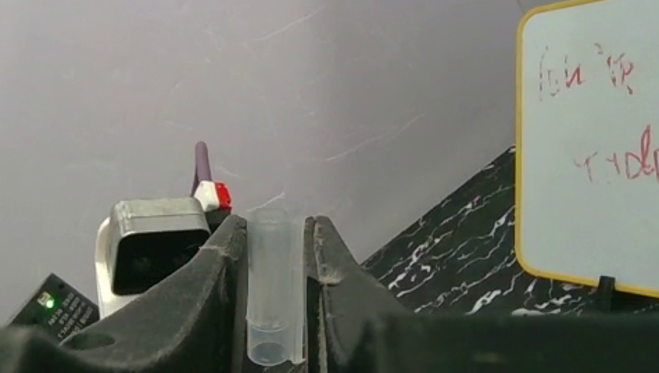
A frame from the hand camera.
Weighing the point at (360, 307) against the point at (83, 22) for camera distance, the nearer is the point at (360, 307).
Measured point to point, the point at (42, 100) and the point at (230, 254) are twenty-five inches apart.
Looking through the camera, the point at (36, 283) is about twenty-eight inches away.
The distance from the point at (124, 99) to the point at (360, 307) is twenty-six inches.
